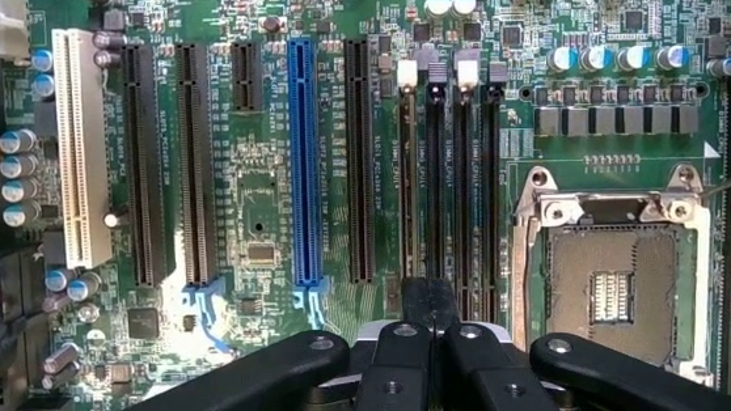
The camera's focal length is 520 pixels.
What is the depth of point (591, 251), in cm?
19.9
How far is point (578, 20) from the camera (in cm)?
19.4
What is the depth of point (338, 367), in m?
0.103
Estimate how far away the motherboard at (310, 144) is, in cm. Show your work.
True size ≈ 27.1 cm
Opposite edges: (20, 162), (726, 119)
Apparent size = √((726 - 20)² + (162 - 119)²) = 707 px
Distance from the camera = focal length × true size / apparent size = 520 × 27.1 / 707 = 19.9 cm
